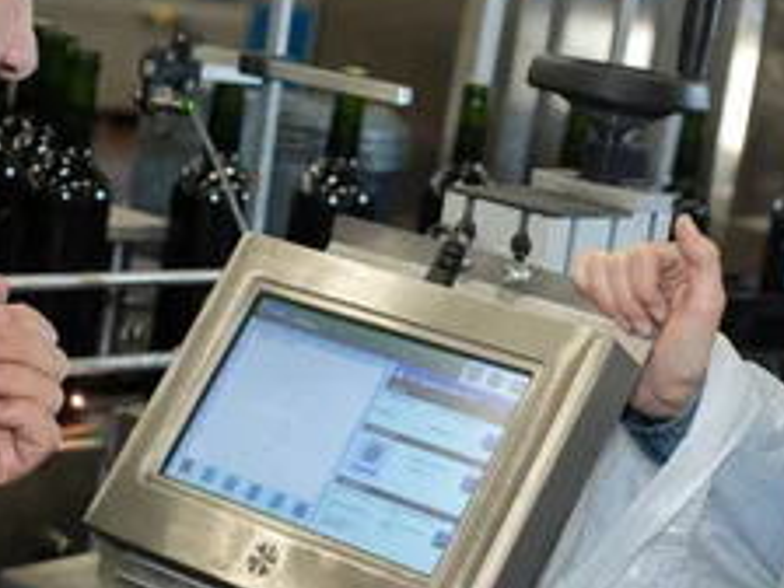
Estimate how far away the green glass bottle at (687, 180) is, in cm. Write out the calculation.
Edge pixels: (702, 113), (703, 232)
Real size ≈ 15.2 cm
Size in the image = √((703 - 702)² + (232 - 113)²) = 119 px
Focal length ≈ 1920 px
Distance = focal length · real size / size in the image = 1920 · 15.2 / 119 = 245.2 cm
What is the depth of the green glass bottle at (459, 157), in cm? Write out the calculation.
Edge pixels: (486, 84), (429, 232)
Real size ≈ 19.3 cm
Size in the image = √((486 - 429)² + (232 - 84)²) = 159 px
Distance = focal length · real size / size in the image = 1920 · 19.3 / 159 = 233.1 cm
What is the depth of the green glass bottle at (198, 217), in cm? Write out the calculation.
Edge pixels: (218, 83), (175, 347)
Real size ≈ 30.8 cm
Size in the image = √((218 - 175)² + (347 - 83)²) = 267 px
Distance = focal length · real size / size in the image = 1920 · 30.8 / 267 = 221.5 cm
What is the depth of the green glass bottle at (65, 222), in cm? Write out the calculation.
Edge pixels: (79, 50), (67, 354)
Real size ≈ 33.0 cm
Size in the image = √((79 - 67)² + (354 - 50)²) = 304 px
Distance = focal length · real size / size in the image = 1920 · 33.0 / 304 = 208.4 cm
